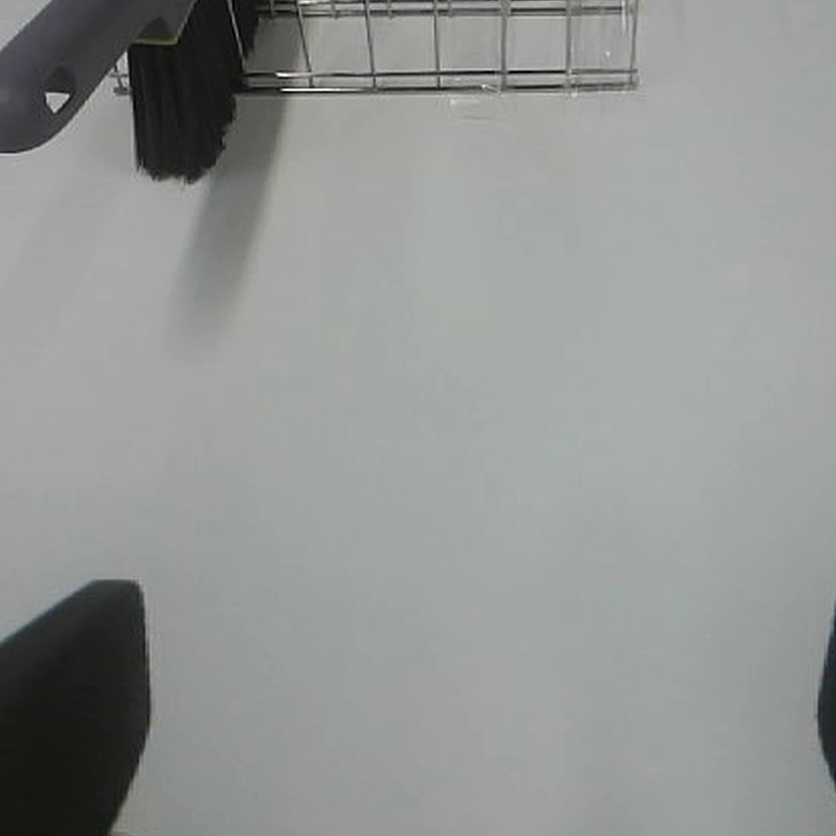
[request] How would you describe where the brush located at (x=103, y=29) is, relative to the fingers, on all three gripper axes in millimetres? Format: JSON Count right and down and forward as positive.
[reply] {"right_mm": -146, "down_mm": -62, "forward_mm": 336}
